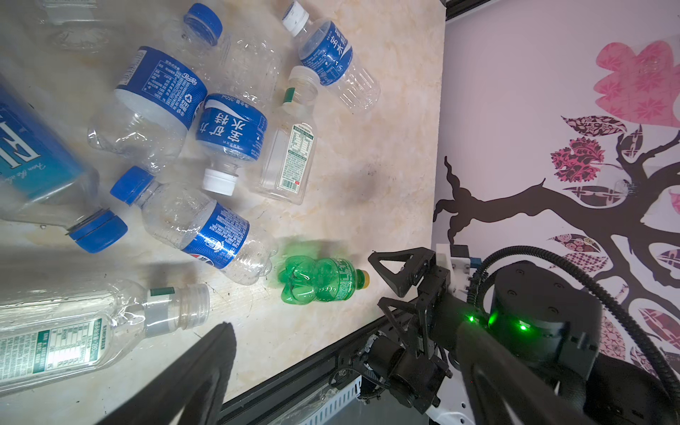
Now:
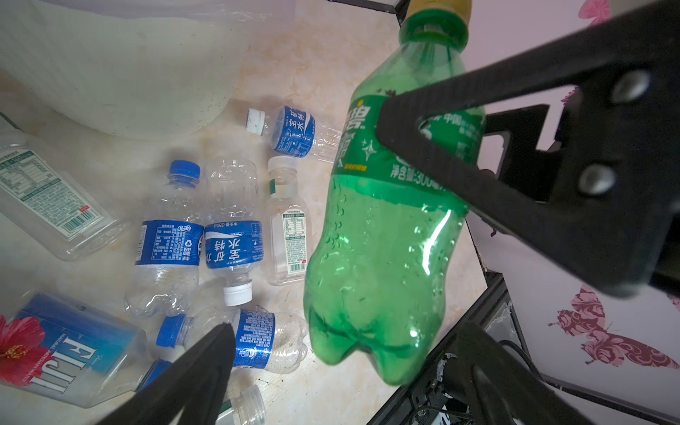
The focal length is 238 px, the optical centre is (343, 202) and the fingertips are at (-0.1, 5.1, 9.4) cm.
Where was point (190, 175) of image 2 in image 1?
[211, 28]
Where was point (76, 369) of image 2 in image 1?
[5, 165]
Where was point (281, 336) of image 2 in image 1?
[247, 248]
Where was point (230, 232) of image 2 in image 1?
[237, 111]
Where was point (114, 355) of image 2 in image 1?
[57, 176]
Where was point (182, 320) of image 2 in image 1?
[150, 180]
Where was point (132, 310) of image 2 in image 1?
[94, 140]
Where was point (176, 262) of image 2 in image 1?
[169, 110]
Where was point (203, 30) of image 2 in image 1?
out of view
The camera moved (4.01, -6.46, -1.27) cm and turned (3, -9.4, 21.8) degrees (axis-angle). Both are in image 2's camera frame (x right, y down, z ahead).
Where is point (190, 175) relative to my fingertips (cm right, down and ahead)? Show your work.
In image 1: (211, 28)
Lens distortion: small, but non-square pixels can throw off triangulation
Depth by eye ~ 27.8 cm
Right of the camera ~ -18.0 cm
Down from the camera ~ -3.0 cm
From the fingertips = (right, down, depth) - fingertips = (-18.0, -3.0, 27.8) - (-0.1, 5.1, 9.4) = (-17.9, -8.1, 18.4) cm
Between the fingers? no
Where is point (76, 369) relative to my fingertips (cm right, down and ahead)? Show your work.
In image 1: (5, 165)
Lens distortion: small, but non-square pixels can throw off triangulation
Depth by eye ~ 19.4 cm
Right of the camera ~ -21.8 cm
Down from the camera ~ 12.8 cm
From the fingertips = (right, down, depth) - fingertips = (-21.8, 12.8, 19.4) - (-0.1, 5.1, 9.4) = (-21.7, 7.7, 10.0) cm
Between the fingers? no
